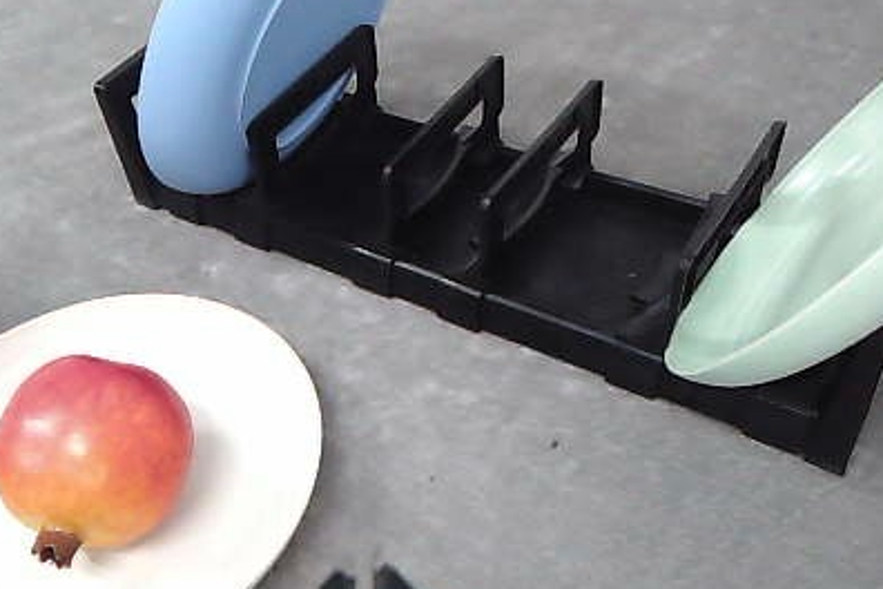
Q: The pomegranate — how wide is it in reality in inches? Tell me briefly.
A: The breadth of the pomegranate is about 3.1 inches.
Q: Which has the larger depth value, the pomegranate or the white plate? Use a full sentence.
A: As for the pomegranate and the white plate, the farther away is the white plate.
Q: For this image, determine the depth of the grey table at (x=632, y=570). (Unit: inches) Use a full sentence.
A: From the lens, the grey table is about 15.4 inches away.
